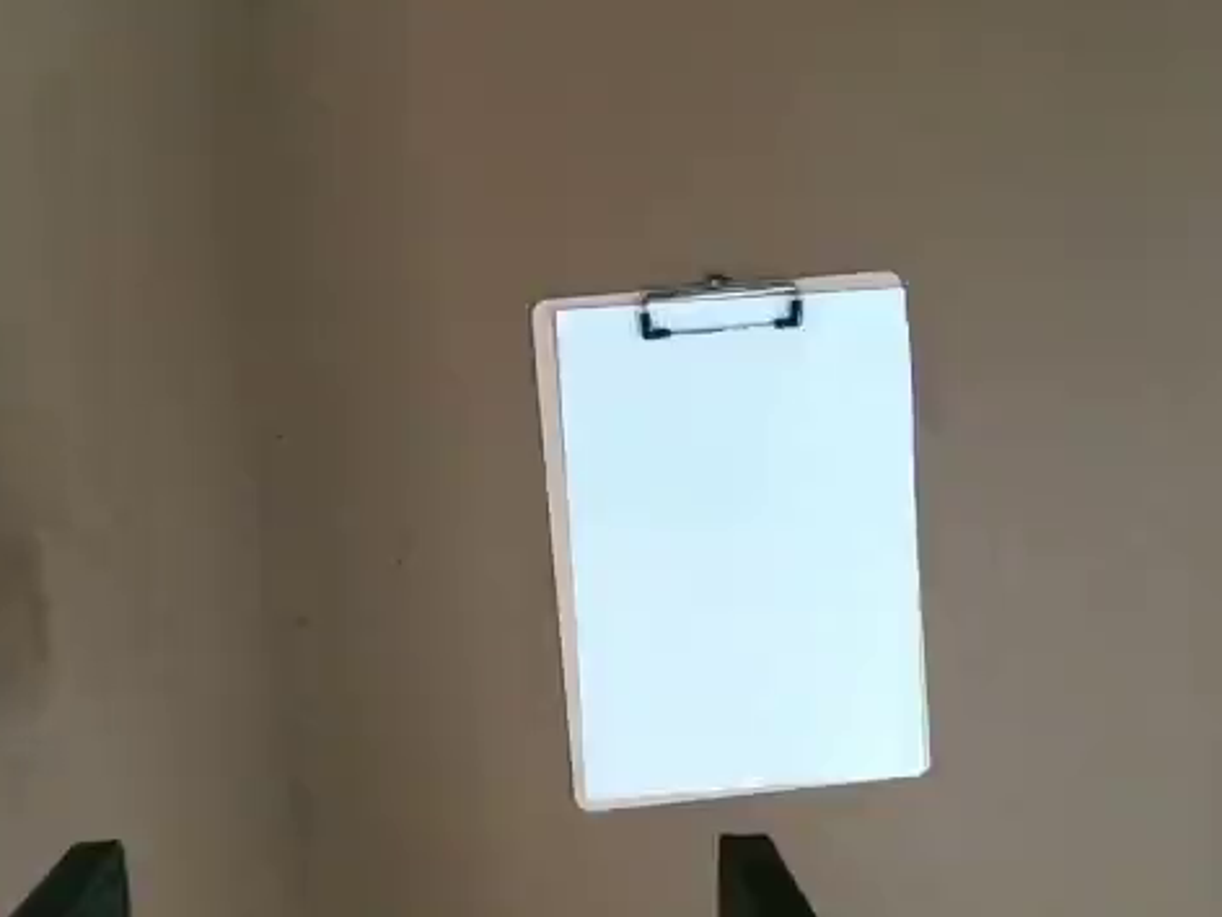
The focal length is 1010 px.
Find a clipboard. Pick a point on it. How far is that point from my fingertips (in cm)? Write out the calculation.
Where the fingertips would meet: pixel (432, 842), depth ≈ 15.6 cm
Clipboard: pixel (728, 420), depth ≈ 59.6 cm
Forward = object depth − fingertip depth = 59.6 − 15.6 = 44.0 cm
Right of the fingertips ≈ 15.2 cm
Down from the fingertips ≈ -9.6 cm
Straight-line distance = √(forward² + right² + down²) = √(44.0² + 15.2² + (-9.6)²) = 47.5 cm
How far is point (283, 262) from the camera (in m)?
0.587
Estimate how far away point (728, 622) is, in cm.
60.5
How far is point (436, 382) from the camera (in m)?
0.594
